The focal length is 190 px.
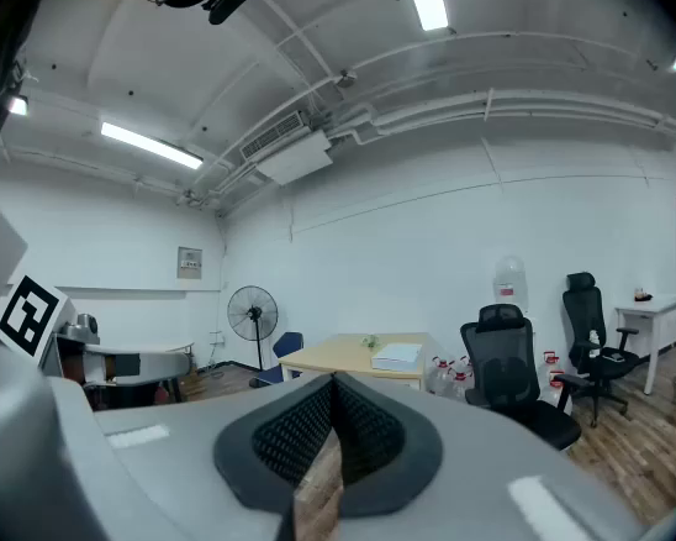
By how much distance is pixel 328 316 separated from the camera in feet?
6.99

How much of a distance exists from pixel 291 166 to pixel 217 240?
2182 millimetres

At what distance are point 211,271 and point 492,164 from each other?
4310mm

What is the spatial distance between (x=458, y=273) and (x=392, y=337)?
850mm

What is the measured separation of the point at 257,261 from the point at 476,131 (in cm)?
338.3

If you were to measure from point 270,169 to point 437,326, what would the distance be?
99.59 inches

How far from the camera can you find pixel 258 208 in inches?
115.74

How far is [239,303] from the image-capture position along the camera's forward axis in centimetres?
229.8

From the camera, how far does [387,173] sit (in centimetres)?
197.6

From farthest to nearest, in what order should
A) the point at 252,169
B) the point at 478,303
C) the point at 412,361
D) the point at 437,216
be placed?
1. the point at 252,169
2. the point at 437,216
3. the point at 478,303
4. the point at 412,361

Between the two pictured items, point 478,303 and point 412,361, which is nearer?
point 412,361

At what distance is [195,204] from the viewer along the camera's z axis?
8.867 ft

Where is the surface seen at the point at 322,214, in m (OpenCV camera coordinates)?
(-0.194, -0.714, 2.323)

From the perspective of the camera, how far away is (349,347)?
1440 mm

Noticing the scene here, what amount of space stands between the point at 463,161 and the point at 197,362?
182.92 inches

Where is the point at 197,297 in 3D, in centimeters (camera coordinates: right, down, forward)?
(-241.5, 43.3, 275.0)

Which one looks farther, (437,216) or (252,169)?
(252,169)

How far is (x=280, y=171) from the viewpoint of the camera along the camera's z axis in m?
2.14

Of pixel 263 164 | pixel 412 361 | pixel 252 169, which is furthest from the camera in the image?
pixel 252 169

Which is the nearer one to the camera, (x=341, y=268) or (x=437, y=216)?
(x=437, y=216)

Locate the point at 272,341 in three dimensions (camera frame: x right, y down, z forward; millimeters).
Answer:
(-954, 1019, 2493)

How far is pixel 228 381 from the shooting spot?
226.2cm

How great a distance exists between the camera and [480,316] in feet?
3.29
